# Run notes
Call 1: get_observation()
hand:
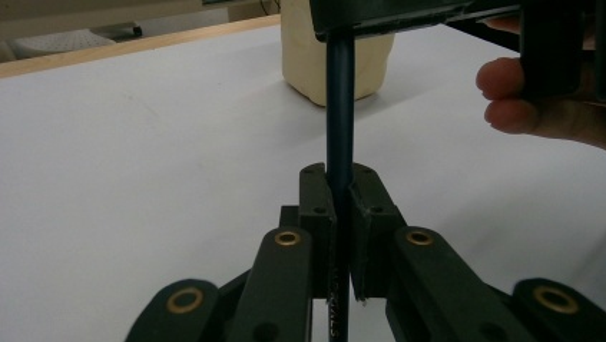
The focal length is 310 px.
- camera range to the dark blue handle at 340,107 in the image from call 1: 8.0 cm
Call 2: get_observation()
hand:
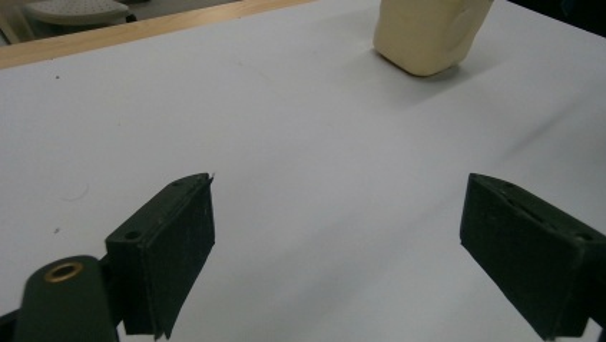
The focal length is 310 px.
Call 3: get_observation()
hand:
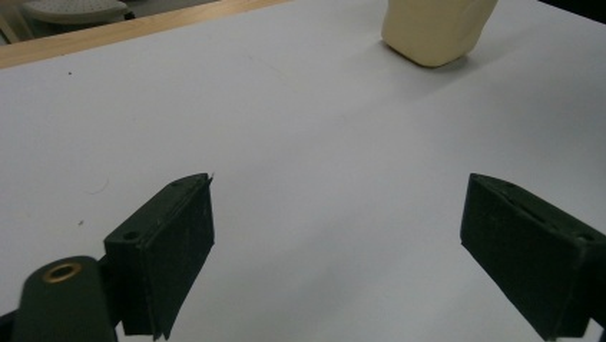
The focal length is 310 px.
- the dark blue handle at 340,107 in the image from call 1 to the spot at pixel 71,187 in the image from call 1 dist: 20.7 cm
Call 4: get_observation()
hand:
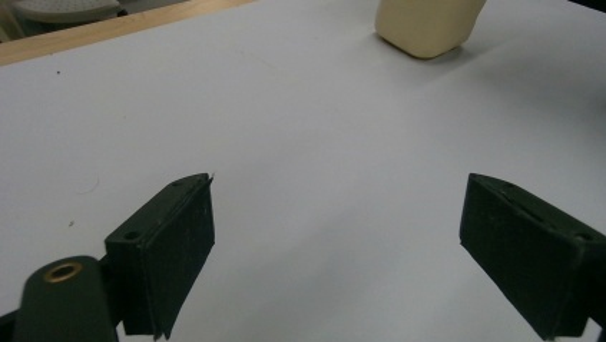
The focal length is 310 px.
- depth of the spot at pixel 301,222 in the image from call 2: 19.4 cm
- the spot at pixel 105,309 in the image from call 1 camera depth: 15.0 cm
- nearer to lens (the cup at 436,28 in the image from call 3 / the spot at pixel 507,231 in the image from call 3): The spot at pixel 507,231 in the image from call 3
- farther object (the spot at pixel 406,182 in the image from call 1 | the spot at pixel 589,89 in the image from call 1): The spot at pixel 406,182 in the image from call 1
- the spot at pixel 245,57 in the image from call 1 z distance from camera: 35.6 cm
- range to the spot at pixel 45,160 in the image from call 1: 22.3 cm
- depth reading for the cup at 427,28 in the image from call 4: 28.4 cm
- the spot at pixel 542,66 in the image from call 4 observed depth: 31.4 cm
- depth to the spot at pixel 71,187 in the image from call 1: 20.5 cm
